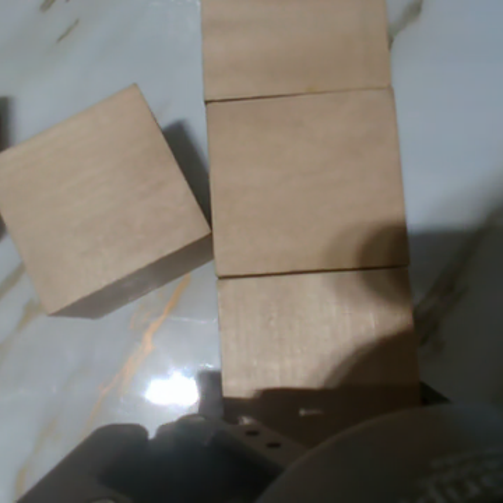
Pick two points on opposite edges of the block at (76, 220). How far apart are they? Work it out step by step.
Actual span ≈ 5.9 cm
Edges: (19, 250), (178, 169)
Span in the image = sqrt((178 - 19)^2 + (250 - 169)^2) = 178 px
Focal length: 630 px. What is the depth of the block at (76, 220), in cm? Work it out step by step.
Depth = focal length * actual span / span in the image = 630 * 5.9 / 178 = 20.9 cm
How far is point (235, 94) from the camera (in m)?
0.207
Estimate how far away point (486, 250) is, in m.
0.248
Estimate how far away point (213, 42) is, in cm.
21.0
